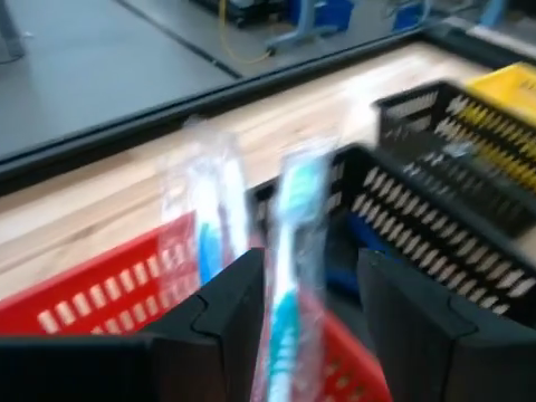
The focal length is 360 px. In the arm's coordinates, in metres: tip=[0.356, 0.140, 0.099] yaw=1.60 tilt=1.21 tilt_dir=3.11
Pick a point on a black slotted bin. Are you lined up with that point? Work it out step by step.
Black slotted bin: pixel (432, 233)
Where the gripper would land if lowered vertically: (290, 342)
Gap right in the picture ≈ 0.096 m
Gap up in the picture ≈ 0.090 m
Picture right, in the arm's axes = (cos(yaw), sin(yaw)) = (cos(1.60), sin(1.60)) = (-0.029, 1.000)
Picture up, in the arm's axes = (-sin(yaw), cos(yaw)) = (-1.000, -0.029)
Move = gap right × picture right + gap up × picture up = 0.096 × (-0.029, 1.000) + 0.090 × (-1.000, -0.029) = (-0.093, 0.093) m
Goal = tip + move = (0.356, 0.140) + (-0.093, 0.093) = (0.263, 0.233) m
Distance to move = √((-0.093)² + 0.093²) = 0.132 m
Lined up (within 0.02 m)? 0.132 ≥ 0.02, so no
